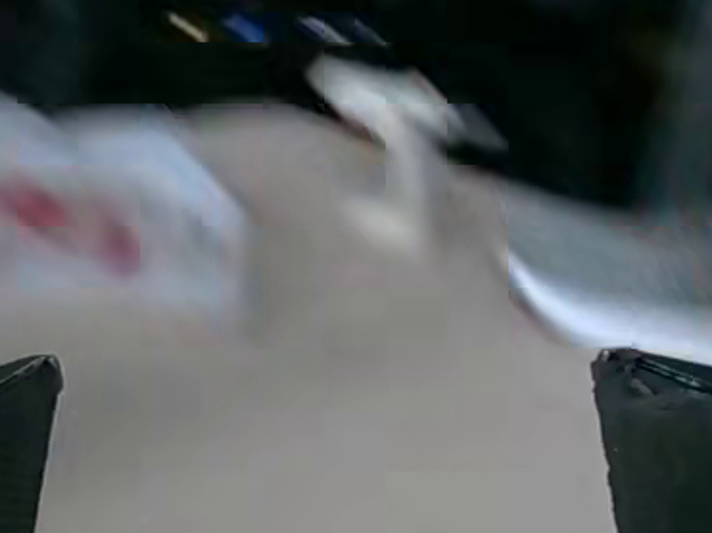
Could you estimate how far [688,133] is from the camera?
3.216 feet

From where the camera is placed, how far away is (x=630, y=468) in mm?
94

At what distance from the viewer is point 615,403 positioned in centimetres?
10.0

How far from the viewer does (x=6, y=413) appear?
0.08 metres
